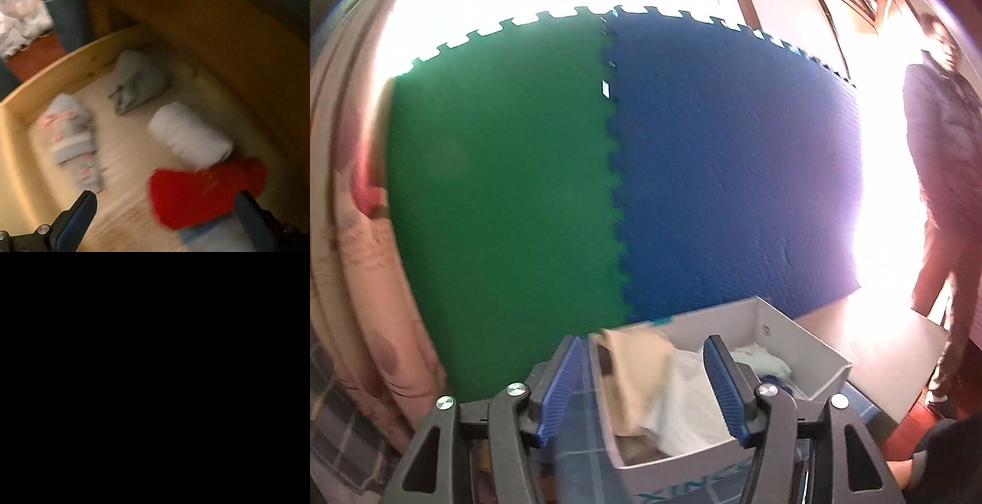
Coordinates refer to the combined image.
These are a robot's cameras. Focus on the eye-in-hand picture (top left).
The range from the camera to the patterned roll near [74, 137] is 18 centimeters.
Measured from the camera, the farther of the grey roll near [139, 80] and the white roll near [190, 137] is the grey roll.
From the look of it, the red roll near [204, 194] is 15 centimeters from the camera.
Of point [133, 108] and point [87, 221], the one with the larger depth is point [133, 108].
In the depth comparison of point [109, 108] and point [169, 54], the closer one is point [109, 108].
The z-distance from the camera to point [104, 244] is 17 centimeters.
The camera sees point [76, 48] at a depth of 25 centimeters.
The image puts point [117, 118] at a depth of 24 centimeters.
